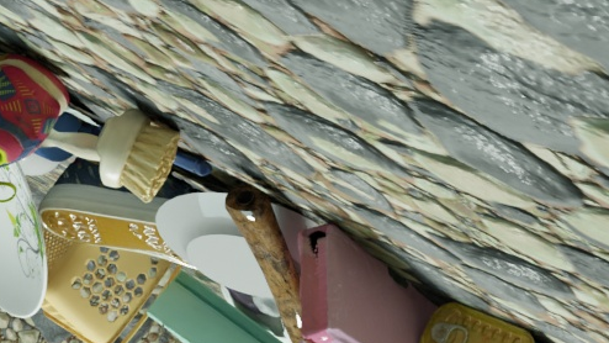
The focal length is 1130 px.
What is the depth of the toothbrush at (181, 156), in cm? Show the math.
Edges: (78, 126), (213, 170)
Real span across the line of sight: about 11.8 cm
Apparent span = sqrt((213 - 78)^2 + (170 - 126)^2) = 142 px
Distance from the camera = focal length * real span / apparent span = 1130 * 11.8 / 142 = 93.9 cm
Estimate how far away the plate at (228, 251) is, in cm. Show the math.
Edges: (183, 194), (296, 250)
Real span across the line of sight: about 10.5 cm
Apparent span = sqrt((296 - 183)^2 + (250 - 194)^2) = 126 px
Distance from the camera = focal length * real span / apparent span = 1130 * 10.5 / 126 = 94.2 cm
